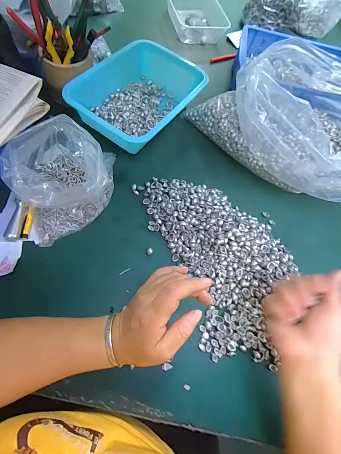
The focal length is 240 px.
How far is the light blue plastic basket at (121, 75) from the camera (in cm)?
49.8
